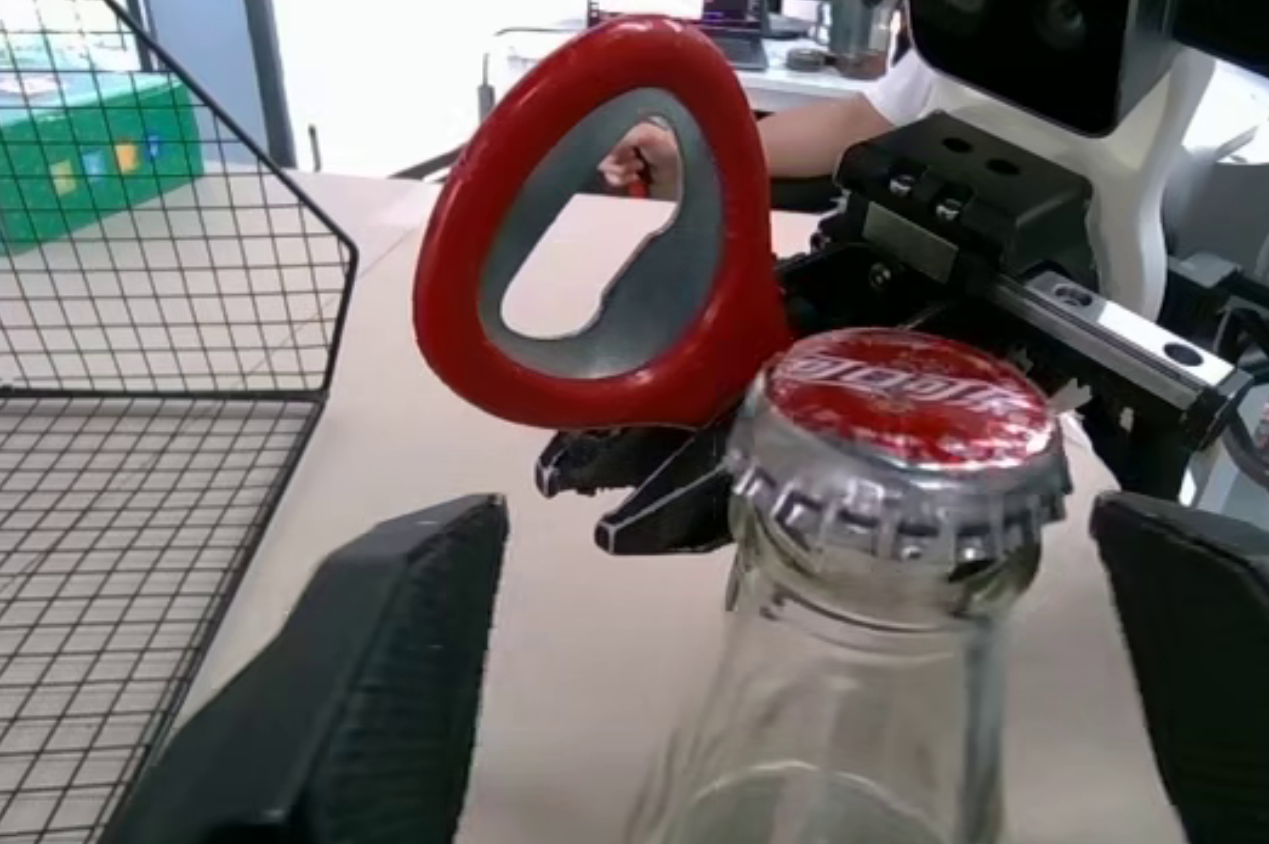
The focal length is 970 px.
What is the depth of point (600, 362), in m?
0.136
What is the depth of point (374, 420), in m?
0.407
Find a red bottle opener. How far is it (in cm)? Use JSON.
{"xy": [685, 328], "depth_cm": 13.8}
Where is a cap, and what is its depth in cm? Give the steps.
Pixel: (901, 445)
Endpoints: (733, 428), (1063, 462)
Size in the image = √((1063 - 733)² + (462 - 428)²) = 332 px
Real size ≈ 3.6 cm
Depth = focal length × real size / size in the image = 970 × 3.6 / 332 = 10.5 cm
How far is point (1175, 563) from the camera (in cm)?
8.3
